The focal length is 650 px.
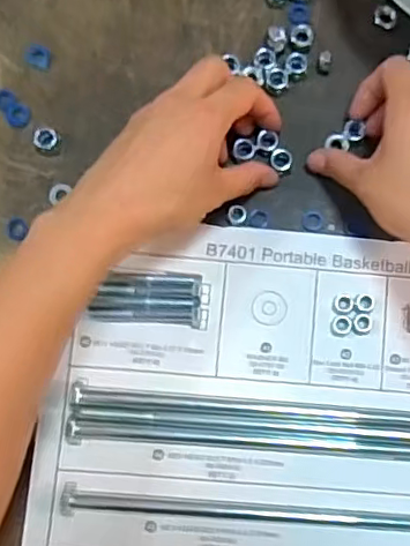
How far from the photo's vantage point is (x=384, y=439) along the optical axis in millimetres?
398

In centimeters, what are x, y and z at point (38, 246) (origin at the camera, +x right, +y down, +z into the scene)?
(-8.3, -1.2, 35.1)

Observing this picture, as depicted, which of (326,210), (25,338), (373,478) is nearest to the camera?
(25,338)

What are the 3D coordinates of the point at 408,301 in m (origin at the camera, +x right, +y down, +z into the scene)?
(0.135, 0.019, 0.417)

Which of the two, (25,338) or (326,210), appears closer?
(25,338)

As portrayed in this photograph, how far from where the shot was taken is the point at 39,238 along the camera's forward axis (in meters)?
0.354

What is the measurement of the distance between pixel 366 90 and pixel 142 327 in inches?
8.24

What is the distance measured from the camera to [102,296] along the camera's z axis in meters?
0.427

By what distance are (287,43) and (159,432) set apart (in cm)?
27.4

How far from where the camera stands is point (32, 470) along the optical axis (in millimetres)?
415

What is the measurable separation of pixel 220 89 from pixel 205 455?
22.5 cm

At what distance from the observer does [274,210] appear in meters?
0.438

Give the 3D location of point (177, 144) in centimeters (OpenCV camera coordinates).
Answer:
(-1.4, -7.0, 37.3)

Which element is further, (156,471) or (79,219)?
(156,471)

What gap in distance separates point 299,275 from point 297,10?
0.617 feet

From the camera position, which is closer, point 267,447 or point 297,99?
point 267,447

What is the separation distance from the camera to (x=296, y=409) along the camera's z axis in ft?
1.344

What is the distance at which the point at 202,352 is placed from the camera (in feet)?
1.383

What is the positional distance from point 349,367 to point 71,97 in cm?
26.1

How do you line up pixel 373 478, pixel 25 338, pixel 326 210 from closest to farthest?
pixel 25 338 → pixel 373 478 → pixel 326 210

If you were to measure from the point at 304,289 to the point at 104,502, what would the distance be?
0.184 m

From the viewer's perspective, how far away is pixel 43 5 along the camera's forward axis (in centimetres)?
48.2

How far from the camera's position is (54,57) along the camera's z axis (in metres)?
0.473
